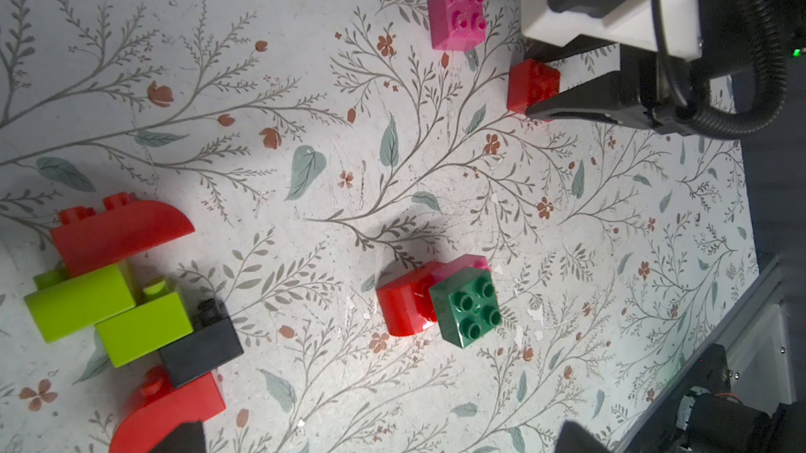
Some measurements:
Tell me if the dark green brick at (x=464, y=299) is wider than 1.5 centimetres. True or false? True.
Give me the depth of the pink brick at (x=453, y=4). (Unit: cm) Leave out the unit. 23.6
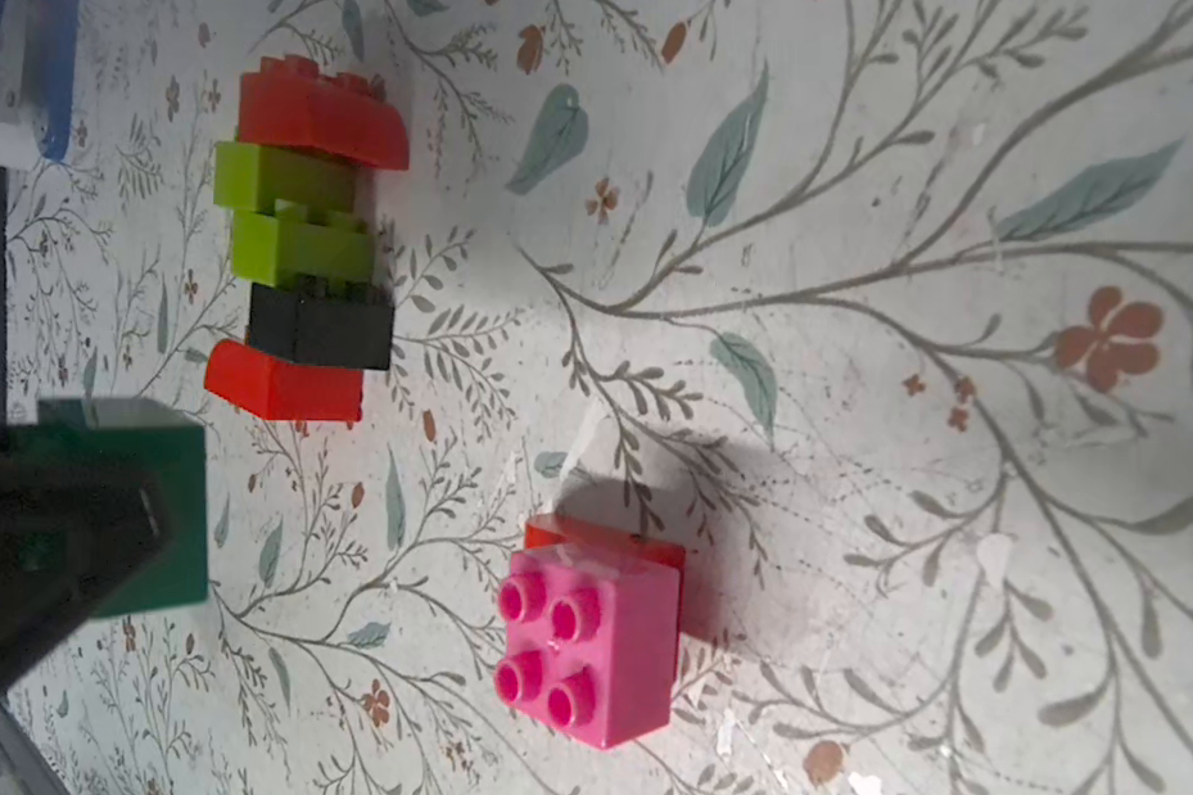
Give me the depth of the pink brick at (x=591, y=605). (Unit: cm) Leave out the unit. 16.6
